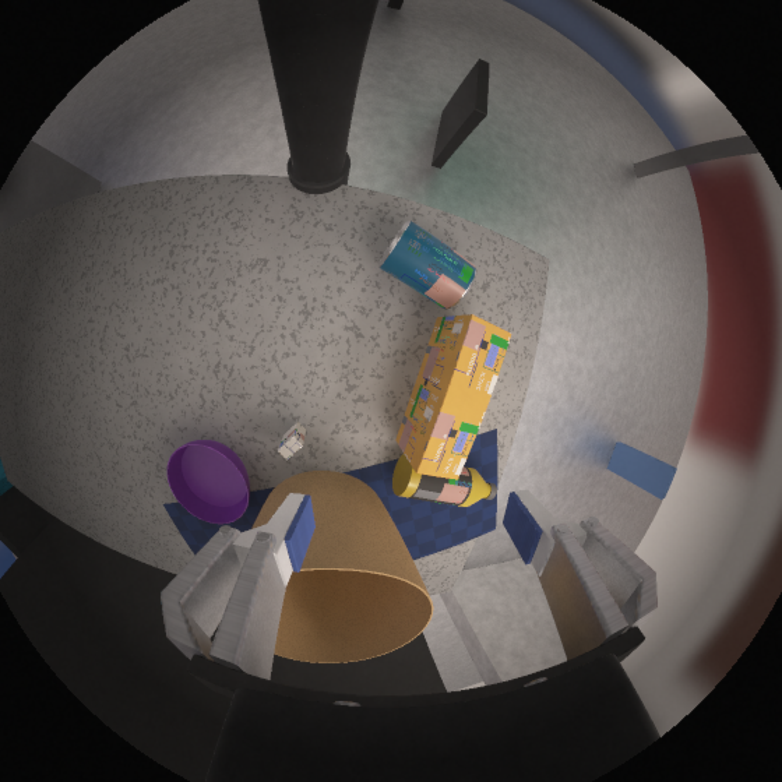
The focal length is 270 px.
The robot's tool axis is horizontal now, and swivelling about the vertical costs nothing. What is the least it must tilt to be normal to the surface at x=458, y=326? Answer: around 0°
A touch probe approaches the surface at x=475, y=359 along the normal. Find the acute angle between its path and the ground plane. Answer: around 90°
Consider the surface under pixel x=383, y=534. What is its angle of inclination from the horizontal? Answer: around 87°
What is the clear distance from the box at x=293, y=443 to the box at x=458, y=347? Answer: around 13.3 cm
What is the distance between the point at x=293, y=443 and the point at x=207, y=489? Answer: around 20.3 cm
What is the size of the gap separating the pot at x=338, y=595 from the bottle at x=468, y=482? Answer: around 2.5 cm
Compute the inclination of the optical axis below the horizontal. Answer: around 72°
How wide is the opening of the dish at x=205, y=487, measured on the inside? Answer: around 13.4 cm
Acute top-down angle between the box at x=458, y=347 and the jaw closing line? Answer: around 72°
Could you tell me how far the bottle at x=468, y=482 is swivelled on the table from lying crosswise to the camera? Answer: around 22°
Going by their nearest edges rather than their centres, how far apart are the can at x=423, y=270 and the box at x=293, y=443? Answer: around 23.1 cm
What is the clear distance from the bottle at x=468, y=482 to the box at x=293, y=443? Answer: around 14.8 cm
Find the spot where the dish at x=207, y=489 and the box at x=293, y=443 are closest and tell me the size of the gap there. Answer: around 7.4 cm
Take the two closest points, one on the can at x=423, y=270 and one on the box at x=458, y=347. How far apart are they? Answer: around 1.0 cm
